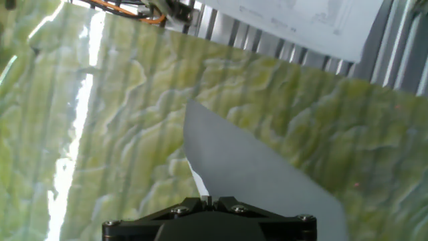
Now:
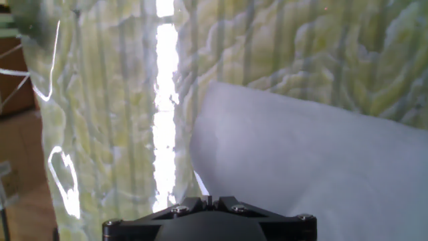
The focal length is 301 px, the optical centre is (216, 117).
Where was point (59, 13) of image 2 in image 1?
[16, 46]
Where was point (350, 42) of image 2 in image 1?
[264, 126]
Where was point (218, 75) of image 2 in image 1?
[160, 132]
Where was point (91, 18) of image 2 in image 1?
[50, 59]
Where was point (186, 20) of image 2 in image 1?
[143, 82]
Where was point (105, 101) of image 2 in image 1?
[42, 136]
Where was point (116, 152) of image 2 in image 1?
[38, 188]
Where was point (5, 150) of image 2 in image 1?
out of view
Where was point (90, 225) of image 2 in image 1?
out of view
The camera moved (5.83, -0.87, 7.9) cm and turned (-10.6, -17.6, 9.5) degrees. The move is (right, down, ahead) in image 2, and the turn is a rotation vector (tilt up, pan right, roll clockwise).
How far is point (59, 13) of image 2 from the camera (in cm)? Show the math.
Match in image 1: (16, 46)
Lens distortion: small
With the camera's turn undone = (16, 46) rotated by (10.6, 17.6, -9.5) degrees = (111, 23)
Parallax in x = 111 − 59 = 52 px
Pixels from centre = 111 − 216 = -105 px
Depth = (focal length × move right − pixels from centre × move ahead) ÷ parallax = (301 × 5.83 − (-105) × 7.9) ÷ 52 = (1754.83 − (-829.5)) ÷ 52 = 2584.33 ÷ 52 = 49.7 cm
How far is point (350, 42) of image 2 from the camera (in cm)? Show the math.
Match in image 1: (264, 126)
Lens distortion: small
With the camera's turn undone = (264, 126) rotated by (10.6, 17.6, -9.5) degrees = (365, 50)
Parallax in x = 365 − 350 = 15 px
Pixels from centre = 365 − 216 = 149 px
Depth = (focal length × move right − pixels from centre × move ahead) ÷ parallax = (301 × 5.83 − 149 × 7.9) ÷ 15 = (1754.83 − 1177.1) ÷ 15 = 577.73 ÷ 15 = 38.5 cm
